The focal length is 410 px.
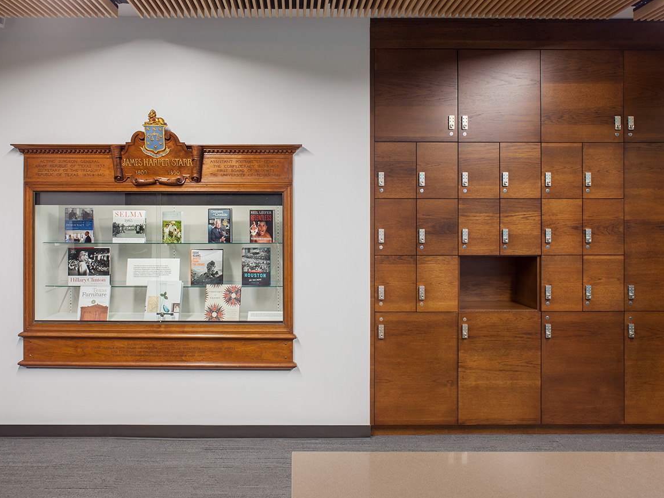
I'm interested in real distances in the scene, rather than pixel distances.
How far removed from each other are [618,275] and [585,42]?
2.03 meters

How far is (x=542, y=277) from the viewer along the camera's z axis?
3.60 meters

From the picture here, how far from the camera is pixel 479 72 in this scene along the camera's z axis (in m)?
3.57

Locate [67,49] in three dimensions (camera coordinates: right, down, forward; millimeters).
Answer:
(-2257, -1698, 3370)

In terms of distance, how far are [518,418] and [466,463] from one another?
2.93m

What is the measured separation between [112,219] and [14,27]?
1788 millimetres

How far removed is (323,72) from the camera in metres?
3.49

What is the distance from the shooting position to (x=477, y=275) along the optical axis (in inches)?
156

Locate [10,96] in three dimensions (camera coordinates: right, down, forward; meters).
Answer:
(-2.74, -1.30, 3.34)

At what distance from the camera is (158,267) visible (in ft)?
11.7

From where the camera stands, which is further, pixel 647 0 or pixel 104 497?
pixel 647 0

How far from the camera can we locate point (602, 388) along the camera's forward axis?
11.9 ft

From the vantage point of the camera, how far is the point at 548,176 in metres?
3.59

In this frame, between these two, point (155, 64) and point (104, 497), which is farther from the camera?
point (155, 64)

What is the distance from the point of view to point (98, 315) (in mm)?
3479

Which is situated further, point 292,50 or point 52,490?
point 292,50

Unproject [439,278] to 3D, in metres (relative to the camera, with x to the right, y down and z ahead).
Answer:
(0.92, 0.26, 3.55)

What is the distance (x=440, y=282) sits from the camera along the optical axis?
355 centimetres

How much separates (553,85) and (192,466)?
4.28m

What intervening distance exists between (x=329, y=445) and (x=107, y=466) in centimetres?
170

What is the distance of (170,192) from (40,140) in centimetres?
117
